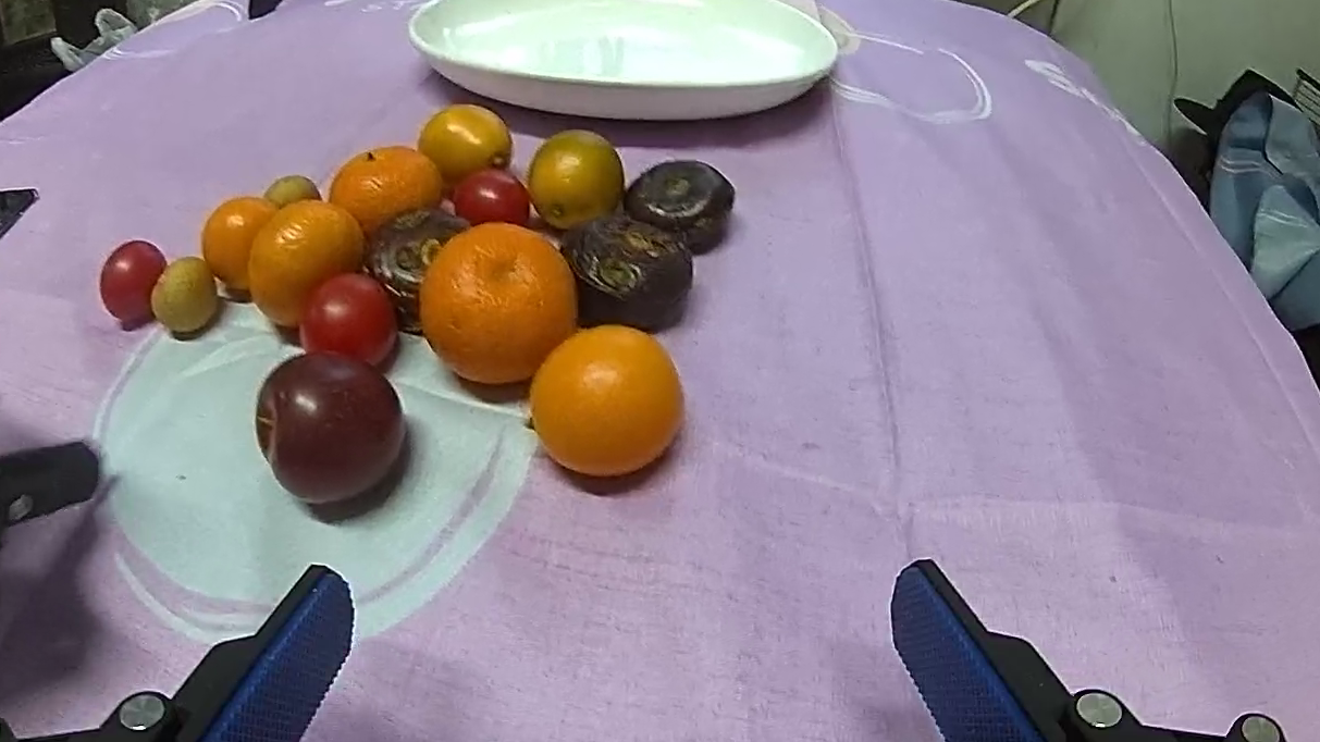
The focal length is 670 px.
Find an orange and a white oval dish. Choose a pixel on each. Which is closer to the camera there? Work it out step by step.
Orange: pixel (497, 294), depth ~ 17.6 cm
White oval dish: pixel (612, 44), depth ~ 40.0 cm
Depths: 17.6 < 40.0
Closer: orange
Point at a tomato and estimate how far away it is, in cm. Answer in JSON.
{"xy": [346, 319], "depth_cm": 18.4}
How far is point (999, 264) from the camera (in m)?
0.248
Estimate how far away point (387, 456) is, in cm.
15.8
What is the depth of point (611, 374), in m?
0.159
